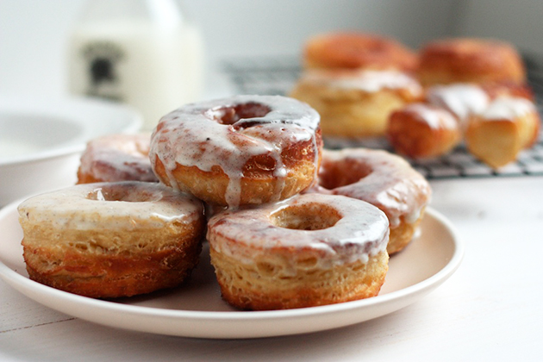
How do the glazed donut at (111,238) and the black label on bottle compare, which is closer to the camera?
It looks like the glazed donut is nearer.
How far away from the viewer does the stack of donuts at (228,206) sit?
Roughly 0.466 m.
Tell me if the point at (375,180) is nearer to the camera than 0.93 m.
Yes.
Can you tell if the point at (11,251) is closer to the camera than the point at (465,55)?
Yes.
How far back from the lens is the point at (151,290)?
The depth is 0.458 m.
